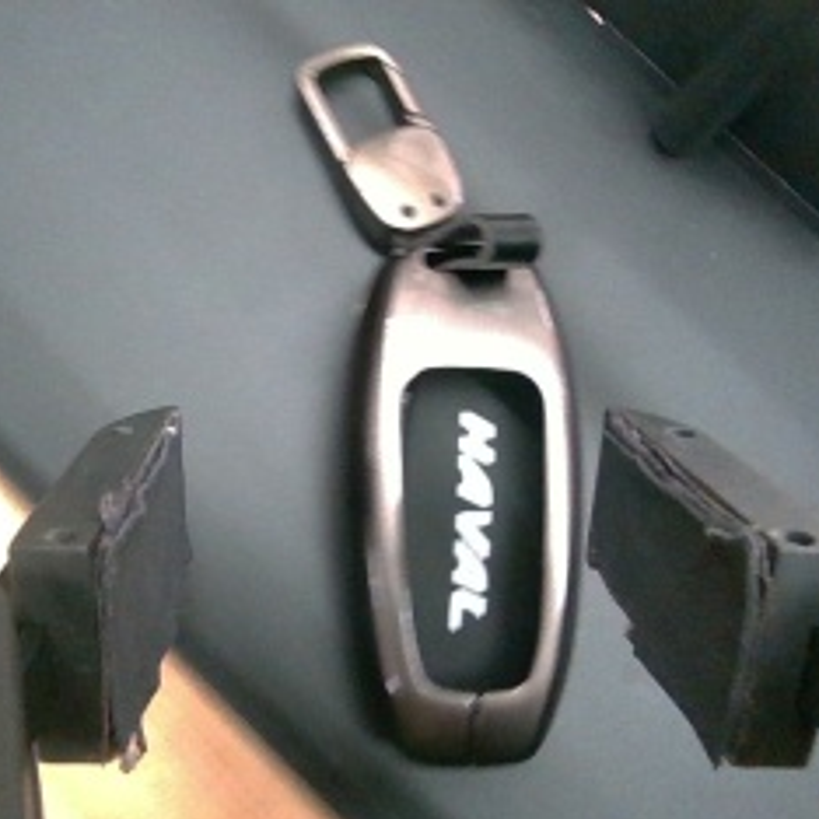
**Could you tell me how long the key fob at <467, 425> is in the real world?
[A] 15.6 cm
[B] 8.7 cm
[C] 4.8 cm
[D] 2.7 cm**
B

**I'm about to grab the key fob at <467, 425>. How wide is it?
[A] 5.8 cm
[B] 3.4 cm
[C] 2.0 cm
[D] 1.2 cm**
B

